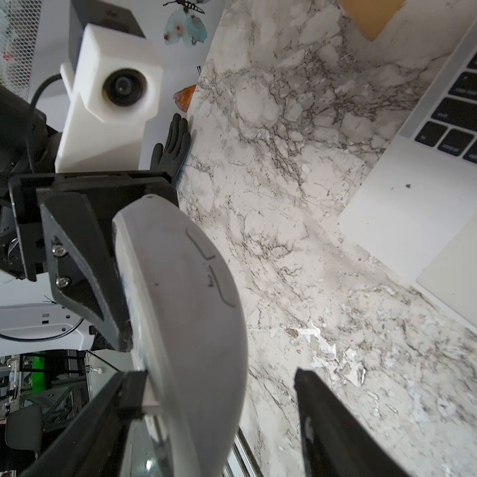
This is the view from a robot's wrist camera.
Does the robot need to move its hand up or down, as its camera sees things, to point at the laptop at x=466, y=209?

Up.

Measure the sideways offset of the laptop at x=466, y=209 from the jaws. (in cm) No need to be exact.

19 centimeters right.

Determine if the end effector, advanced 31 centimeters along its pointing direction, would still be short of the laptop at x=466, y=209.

No.

